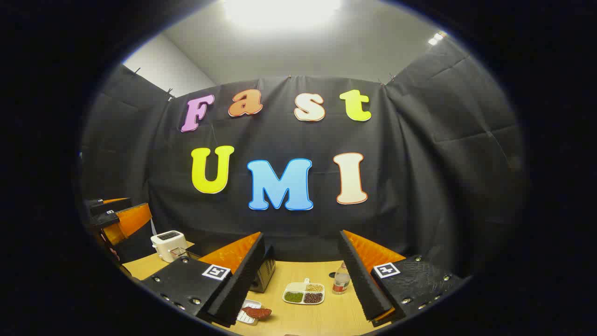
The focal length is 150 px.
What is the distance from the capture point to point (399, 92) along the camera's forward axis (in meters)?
0.665

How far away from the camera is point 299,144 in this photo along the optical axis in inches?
30.15

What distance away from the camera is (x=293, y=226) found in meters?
0.715

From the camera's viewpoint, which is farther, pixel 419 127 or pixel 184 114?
pixel 184 114

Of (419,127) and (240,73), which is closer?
(419,127)

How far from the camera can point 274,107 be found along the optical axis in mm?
795

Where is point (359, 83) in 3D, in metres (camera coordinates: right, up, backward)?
(0.416, 0.694, -0.809)

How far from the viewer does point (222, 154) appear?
0.771m

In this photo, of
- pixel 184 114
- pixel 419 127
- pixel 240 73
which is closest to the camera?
pixel 419 127

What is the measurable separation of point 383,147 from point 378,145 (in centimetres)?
3.3

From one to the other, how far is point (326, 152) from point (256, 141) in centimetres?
38.0

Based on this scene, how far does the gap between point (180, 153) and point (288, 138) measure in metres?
0.725

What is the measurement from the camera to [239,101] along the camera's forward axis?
2.612 feet

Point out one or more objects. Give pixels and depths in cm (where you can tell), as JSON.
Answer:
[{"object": "divided white dish", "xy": [304, 293]}, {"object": "small bottle", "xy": [342, 279], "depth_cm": 36.0}, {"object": "white toaster", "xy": [168, 243]}]

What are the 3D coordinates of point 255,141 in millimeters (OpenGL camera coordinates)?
(-240, 184, -775)

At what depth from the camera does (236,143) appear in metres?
0.775

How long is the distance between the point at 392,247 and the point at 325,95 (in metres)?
1.097

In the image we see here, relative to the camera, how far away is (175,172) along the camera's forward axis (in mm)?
731
